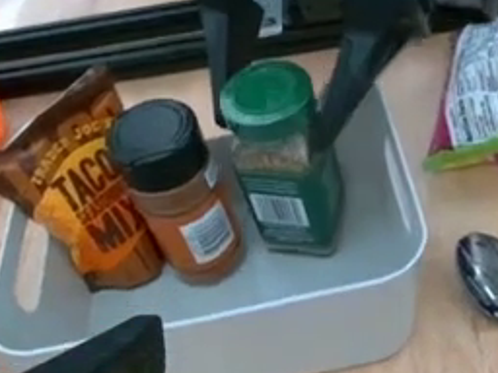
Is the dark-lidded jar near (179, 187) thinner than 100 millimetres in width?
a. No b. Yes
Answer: b. Yes
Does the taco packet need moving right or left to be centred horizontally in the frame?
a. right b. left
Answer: a. right
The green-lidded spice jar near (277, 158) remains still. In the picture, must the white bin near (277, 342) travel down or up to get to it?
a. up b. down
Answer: a. up
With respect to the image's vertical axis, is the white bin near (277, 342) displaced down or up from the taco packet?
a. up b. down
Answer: b. down
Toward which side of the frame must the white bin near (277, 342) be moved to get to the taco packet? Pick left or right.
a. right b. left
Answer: b. left
